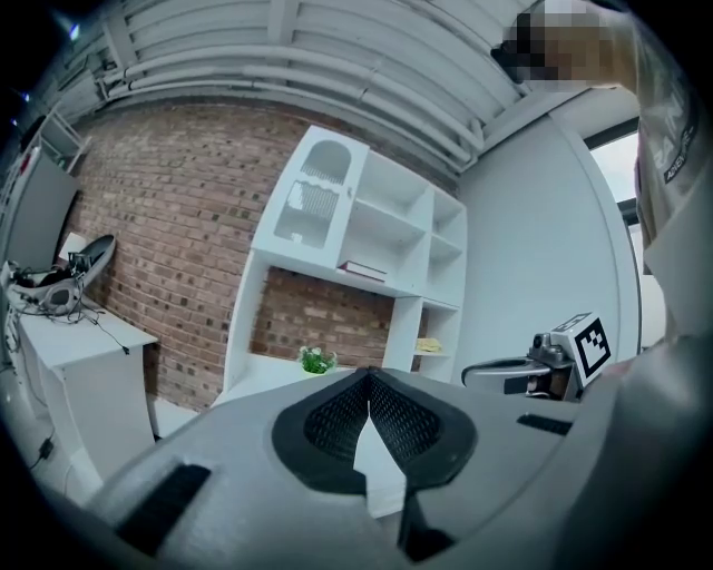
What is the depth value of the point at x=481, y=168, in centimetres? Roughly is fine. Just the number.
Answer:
114
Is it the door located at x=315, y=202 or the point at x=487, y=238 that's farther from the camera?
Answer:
point at x=487, y=238
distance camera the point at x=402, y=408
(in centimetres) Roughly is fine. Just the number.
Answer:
7
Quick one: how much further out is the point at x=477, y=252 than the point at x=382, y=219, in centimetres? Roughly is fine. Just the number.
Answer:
37
